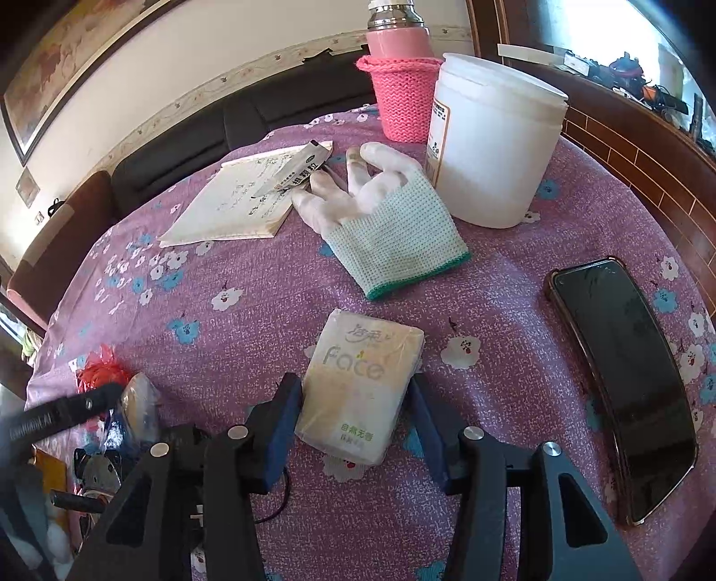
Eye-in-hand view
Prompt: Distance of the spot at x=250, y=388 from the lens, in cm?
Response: 14.3 cm.

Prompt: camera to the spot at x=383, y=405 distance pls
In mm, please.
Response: 108 mm.

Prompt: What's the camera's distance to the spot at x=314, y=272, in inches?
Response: 7.2 in.

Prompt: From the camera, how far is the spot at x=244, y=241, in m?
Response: 0.227 m.

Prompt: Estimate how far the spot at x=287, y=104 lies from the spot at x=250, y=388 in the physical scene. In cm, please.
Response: 127.7 cm.

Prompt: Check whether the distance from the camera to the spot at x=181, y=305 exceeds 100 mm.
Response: Yes.

